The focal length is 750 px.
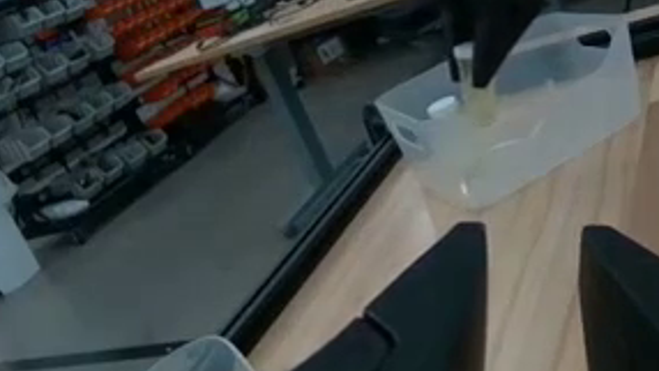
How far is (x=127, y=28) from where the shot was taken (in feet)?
15.81

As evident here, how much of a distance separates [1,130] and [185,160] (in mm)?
1004

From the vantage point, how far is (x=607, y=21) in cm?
60.3

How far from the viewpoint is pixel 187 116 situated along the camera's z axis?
4.89 m

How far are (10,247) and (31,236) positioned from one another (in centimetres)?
33.2

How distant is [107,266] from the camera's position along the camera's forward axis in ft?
11.89

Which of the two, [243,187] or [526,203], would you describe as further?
[243,187]

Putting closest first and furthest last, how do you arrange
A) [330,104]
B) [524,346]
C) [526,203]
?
1. [524,346]
2. [526,203]
3. [330,104]

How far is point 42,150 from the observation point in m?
4.17

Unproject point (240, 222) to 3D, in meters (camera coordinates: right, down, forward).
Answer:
(-0.360, 0.154, 3.370)

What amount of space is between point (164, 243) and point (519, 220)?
3.16m

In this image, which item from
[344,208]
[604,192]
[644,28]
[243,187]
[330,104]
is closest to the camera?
[604,192]

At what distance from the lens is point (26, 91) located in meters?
4.16

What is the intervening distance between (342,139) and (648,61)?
9.622 feet

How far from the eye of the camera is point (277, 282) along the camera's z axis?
0.57 metres

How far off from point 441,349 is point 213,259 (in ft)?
10.19

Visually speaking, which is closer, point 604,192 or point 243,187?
point 604,192

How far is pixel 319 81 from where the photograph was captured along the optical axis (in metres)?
4.93

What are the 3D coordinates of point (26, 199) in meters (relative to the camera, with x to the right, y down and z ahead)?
(-1.473, 0.058, 4.088)

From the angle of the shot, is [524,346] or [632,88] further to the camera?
[632,88]

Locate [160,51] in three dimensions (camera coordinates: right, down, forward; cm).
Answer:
(-101.8, -83.7, 487.2)

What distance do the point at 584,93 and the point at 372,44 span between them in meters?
4.29

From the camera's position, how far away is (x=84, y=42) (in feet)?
14.86
